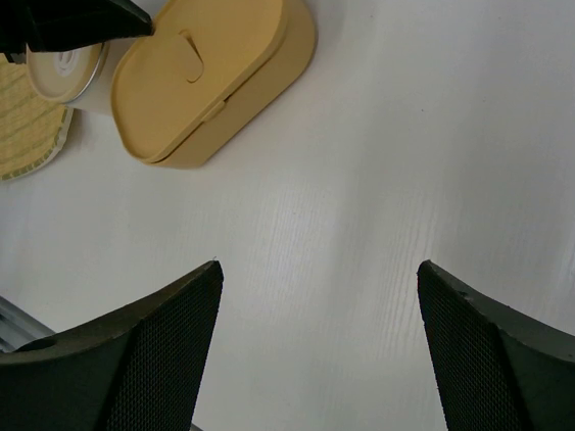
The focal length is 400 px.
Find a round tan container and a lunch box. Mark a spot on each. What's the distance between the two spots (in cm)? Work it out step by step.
Round tan container: pixel (63, 67), depth ≈ 36.0 cm
Lunch box: pixel (204, 61), depth ≈ 29.9 cm
Gap in the image plane ≈ 14.9 cm
Depth gap = 36.0 - 29.9 = 6.1 cm
Distance = √(gap in the image plane² + depth gap²) = √(14.9² + 6.1²) = 16.1 cm
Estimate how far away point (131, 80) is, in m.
0.34
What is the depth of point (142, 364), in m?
0.09
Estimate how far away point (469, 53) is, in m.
0.25
